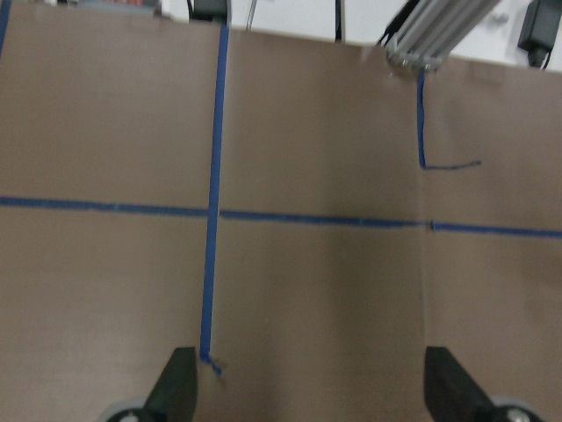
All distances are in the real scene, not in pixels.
Q1. How far are the point at [241, 214] and the point at [295, 313] from each other?
A1. Approx. 12.3 cm

Q2. What's the z-distance of the point at [114, 253] from the camera?
A2. Approx. 42.6 cm

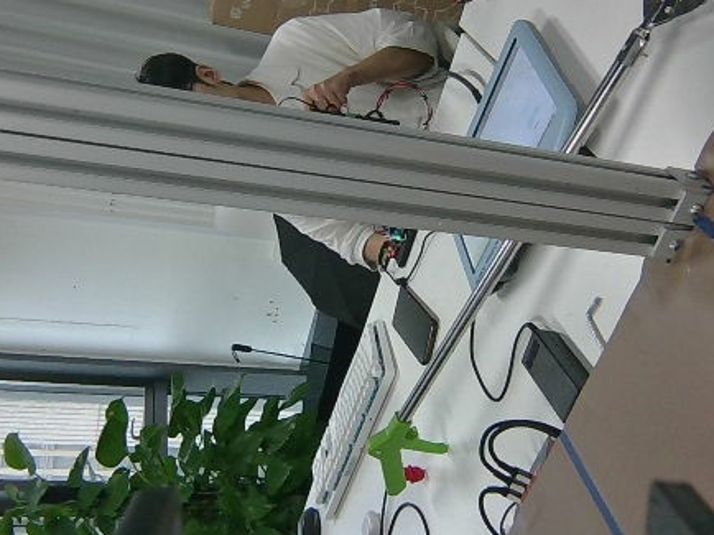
Q3. How far are the point at [629, 422] and the point at [630, 463] from each other?
A3. Approx. 3.1 cm

Q4. What's the z-distance of the point at [440, 516] from the camera?
A4. Approx. 108.8 cm

